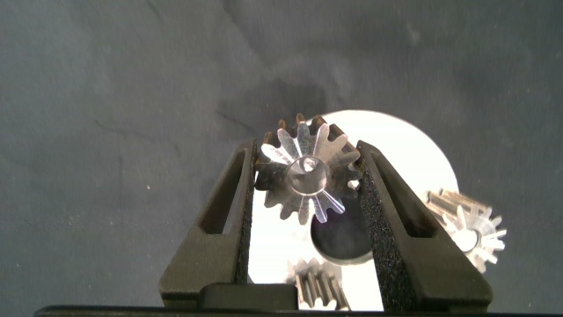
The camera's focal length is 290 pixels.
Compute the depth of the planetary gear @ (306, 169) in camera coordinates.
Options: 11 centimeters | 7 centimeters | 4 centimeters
11 centimeters
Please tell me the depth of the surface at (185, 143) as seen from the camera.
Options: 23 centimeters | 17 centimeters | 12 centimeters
17 centimeters
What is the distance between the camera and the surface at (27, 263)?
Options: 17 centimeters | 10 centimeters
17 centimeters
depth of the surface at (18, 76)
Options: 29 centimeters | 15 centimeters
15 centimeters
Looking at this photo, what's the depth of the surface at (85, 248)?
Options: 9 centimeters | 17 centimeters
17 centimeters
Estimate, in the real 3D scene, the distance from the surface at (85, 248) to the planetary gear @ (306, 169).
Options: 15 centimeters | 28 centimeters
15 centimeters
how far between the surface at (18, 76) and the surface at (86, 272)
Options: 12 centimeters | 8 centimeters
12 centimeters
